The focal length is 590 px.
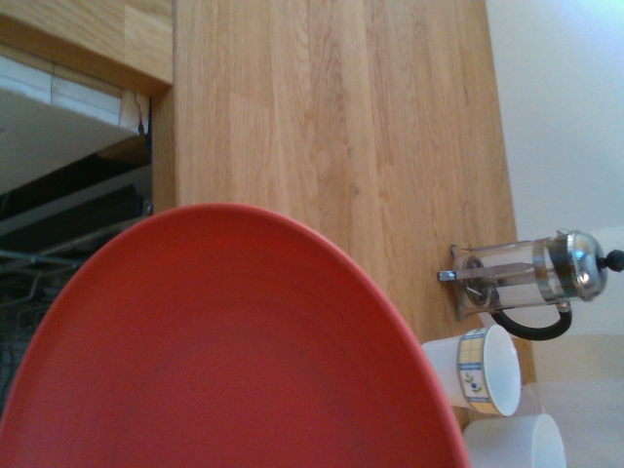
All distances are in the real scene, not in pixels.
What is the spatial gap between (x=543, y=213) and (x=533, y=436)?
40.0cm

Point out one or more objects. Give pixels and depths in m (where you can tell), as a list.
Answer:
- glass coffee press [526,277]
- wooden counter [331,136]: 0.527 m
- patterned cup [482,368]: 0.518 m

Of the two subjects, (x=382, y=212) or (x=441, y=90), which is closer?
(x=382, y=212)

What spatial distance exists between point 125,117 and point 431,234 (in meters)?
0.373

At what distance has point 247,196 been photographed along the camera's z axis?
0.428 meters

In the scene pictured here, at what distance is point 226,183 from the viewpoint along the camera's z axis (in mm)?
411

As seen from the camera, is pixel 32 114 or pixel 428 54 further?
pixel 428 54

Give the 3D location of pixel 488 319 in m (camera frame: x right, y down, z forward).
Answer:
(0.210, 0.109, 0.711)

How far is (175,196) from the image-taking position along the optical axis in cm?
37.2

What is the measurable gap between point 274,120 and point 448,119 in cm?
34.4

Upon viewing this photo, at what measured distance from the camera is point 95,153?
1.411 feet

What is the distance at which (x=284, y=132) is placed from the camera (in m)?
0.474

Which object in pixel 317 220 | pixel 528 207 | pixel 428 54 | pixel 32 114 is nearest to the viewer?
pixel 32 114

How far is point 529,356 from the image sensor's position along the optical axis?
32.62 inches

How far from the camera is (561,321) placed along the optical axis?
643 mm

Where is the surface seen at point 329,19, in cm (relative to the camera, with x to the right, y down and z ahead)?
(1.5, -19.5, 55.6)

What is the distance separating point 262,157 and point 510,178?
0.572 m

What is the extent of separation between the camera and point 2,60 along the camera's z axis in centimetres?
32.6
